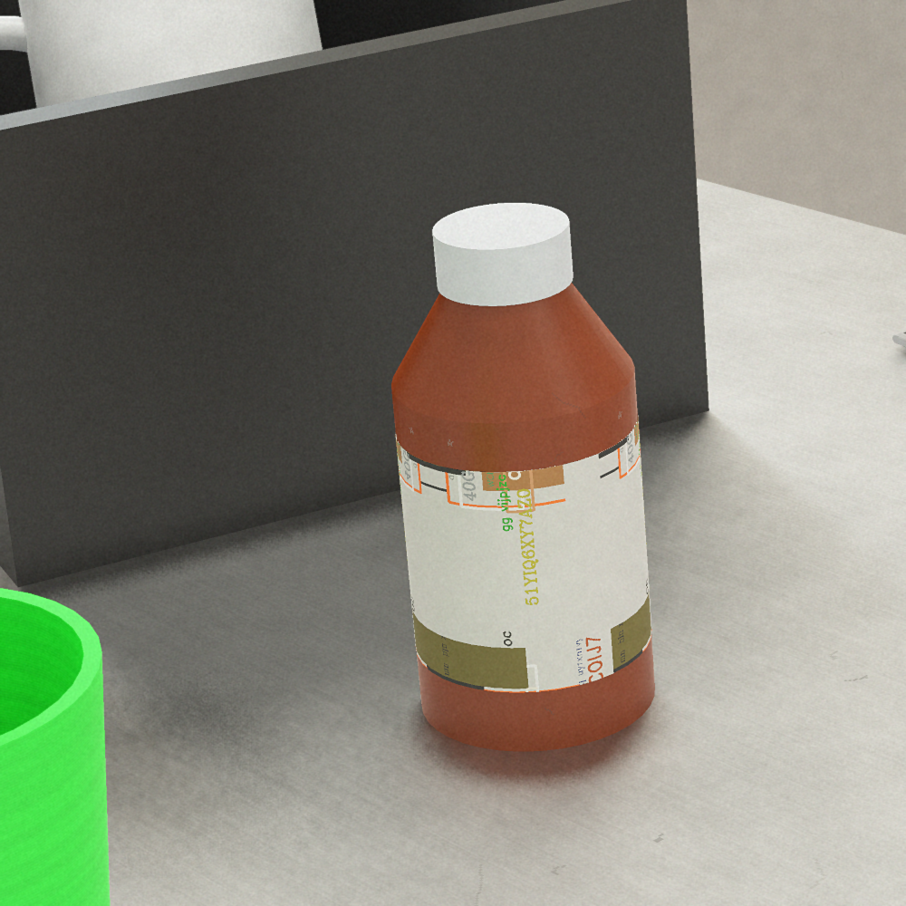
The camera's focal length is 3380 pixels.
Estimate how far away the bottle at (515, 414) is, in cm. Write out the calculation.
Physical size ≈ 12.3 cm
Opposite edges: (500, 204), (540, 750)
Size in the image = √((540 − 500)² + (750 − 204)²) = 547 px
Depth = focal length × physical size / size in the image = 3380 × 12.3 / 547 = 76.0 cm
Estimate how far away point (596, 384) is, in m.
0.74
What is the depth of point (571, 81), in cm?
88.1
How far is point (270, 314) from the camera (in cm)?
86.8
